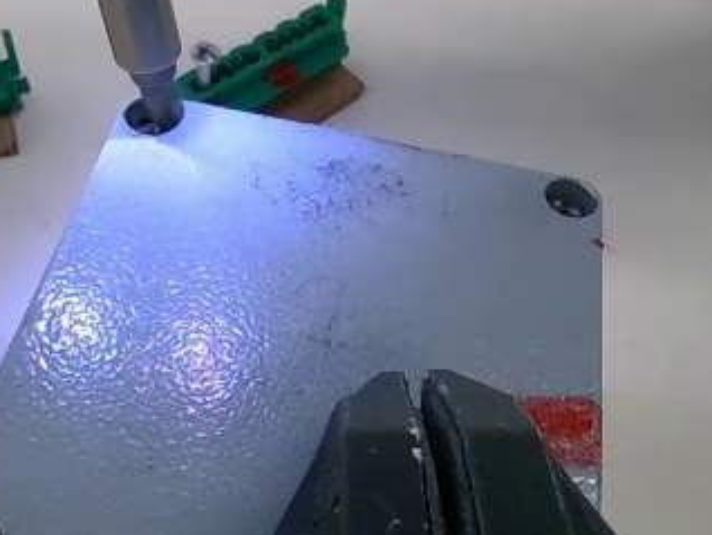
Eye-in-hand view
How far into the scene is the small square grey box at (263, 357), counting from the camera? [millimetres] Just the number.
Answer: 107
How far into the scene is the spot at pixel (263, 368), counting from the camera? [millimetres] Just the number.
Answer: 106
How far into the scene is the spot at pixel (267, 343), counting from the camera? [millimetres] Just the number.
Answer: 109
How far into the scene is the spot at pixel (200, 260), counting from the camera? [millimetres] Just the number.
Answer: 116
